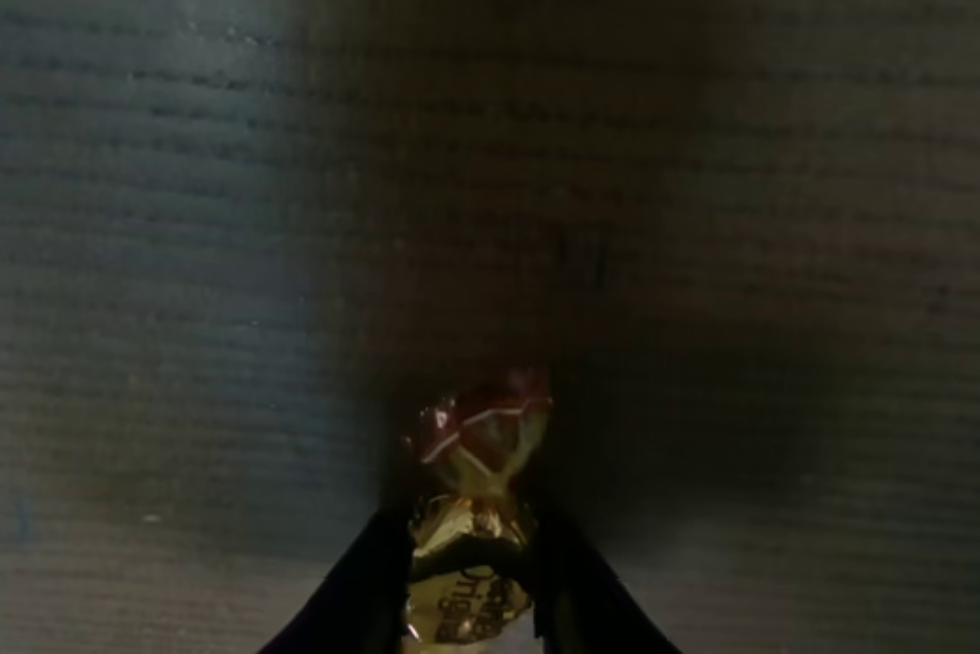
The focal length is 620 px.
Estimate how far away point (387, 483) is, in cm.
9.4
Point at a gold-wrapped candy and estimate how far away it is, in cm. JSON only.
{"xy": [477, 440], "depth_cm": 8.0}
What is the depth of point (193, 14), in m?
0.066
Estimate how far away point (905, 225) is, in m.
0.076
